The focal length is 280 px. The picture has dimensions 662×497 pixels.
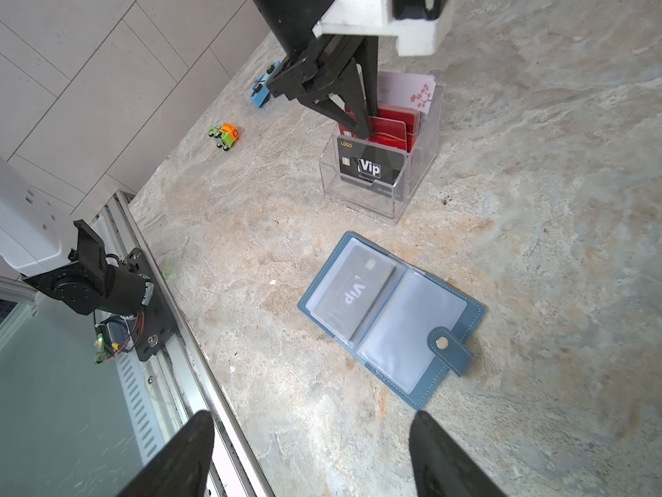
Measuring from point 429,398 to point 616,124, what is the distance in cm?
28.6

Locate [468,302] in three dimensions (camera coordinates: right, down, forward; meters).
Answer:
(0.122, 0.047, 0.260)

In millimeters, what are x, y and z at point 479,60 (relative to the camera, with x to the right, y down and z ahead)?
(176, -210, 371)

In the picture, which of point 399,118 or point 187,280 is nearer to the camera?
point 399,118

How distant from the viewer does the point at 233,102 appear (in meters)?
0.556

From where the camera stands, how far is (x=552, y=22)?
1.165ft

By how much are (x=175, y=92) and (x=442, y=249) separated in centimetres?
62.3

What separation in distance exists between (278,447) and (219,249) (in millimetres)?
264

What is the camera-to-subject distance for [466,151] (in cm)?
32.9

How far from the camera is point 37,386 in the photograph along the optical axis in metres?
0.441

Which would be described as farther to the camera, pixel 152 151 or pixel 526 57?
pixel 152 151

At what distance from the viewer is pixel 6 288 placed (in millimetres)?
512

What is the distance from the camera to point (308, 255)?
1.150 ft

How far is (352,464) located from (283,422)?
0.260ft

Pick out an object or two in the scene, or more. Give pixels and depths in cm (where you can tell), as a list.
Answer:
- black Vip card (370, 166): 32.5 cm
- slate-blue card holder (391, 318): 27.3 cm
- clear acrylic stand (370, 194)

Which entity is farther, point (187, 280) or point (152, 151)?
point (152, 151)

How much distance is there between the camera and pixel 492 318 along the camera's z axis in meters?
0.255

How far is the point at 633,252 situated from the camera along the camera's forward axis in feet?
0.797
